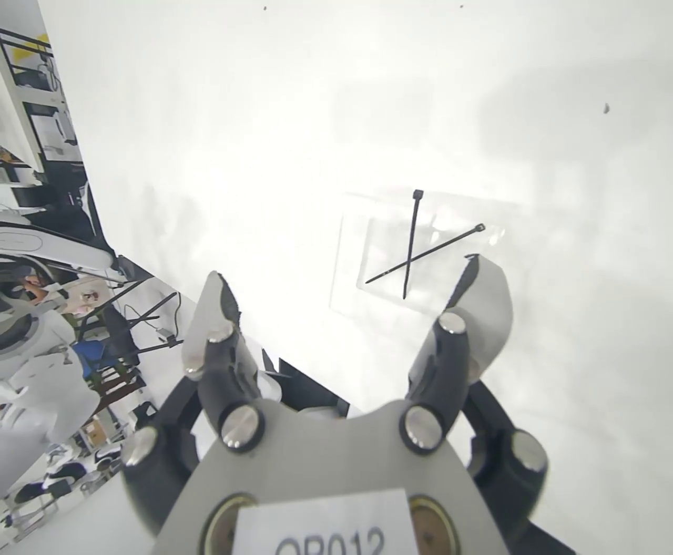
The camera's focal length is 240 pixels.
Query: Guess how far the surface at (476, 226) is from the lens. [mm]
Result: Approximately 159 millimetres.
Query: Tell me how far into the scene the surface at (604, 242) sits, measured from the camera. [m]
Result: Its depth is about 0.130 metres.
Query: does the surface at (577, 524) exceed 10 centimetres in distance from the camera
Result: Yes.
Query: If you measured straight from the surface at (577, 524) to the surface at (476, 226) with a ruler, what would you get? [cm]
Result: I get 24.1 centimetres.
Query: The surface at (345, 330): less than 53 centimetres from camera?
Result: Yes.
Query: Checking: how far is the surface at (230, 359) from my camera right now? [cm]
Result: Around 7.8 centimetres.
